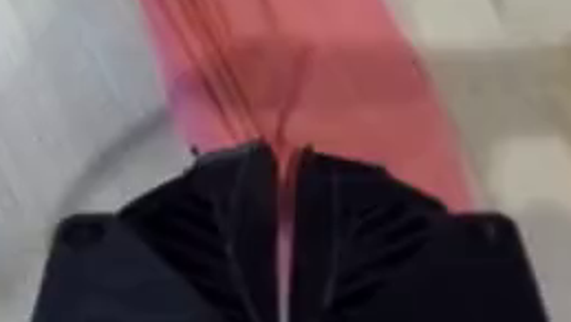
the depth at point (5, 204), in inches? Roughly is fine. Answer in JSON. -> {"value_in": 14}
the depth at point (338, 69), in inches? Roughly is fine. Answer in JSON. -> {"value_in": 11}
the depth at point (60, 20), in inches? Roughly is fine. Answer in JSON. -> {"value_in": 13}
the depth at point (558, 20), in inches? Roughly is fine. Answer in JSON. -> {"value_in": 13}
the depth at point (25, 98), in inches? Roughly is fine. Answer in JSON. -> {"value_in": 14}
